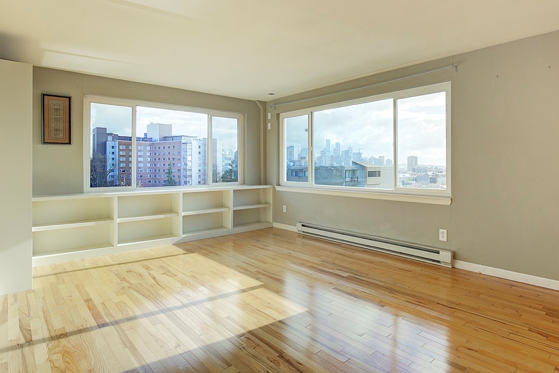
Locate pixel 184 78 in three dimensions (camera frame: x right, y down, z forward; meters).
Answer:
(-1.40, -1.62, 4.99)

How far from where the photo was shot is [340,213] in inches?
204

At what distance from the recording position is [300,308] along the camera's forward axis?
9.41 feet

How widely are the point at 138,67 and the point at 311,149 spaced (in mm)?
2922

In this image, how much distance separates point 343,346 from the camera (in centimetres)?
225

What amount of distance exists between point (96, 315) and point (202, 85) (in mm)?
3692

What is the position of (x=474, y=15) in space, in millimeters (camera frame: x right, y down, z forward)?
(1683, -1470, 2660)

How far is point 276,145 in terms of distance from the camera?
21.1 ft

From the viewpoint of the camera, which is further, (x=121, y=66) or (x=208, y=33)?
(x=121, y=66)

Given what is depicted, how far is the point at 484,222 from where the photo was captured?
352cm

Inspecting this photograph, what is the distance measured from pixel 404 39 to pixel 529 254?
254 cm

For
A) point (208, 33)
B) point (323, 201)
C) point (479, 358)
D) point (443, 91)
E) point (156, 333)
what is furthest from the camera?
point (323, 201)

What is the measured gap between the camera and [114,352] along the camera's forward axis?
2331mm

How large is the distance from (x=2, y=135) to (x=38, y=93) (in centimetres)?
153

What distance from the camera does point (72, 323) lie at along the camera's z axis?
2.77 meters

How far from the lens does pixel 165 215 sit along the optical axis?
5.24 m

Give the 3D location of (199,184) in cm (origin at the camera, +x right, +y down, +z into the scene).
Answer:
(-139, -4, 599)

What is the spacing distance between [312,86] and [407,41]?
86.8 inches

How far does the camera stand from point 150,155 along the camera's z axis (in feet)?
17.8

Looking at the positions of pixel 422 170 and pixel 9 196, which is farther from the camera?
pixel 422 170

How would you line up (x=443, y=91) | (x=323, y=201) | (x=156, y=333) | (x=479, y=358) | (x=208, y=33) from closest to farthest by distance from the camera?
1. (x=479, y=358)
2. (x=156, y=333)
3. (x=208, y=33)
4. (x=443, y=91)
5. (x=323, y=201)

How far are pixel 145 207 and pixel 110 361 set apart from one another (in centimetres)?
342
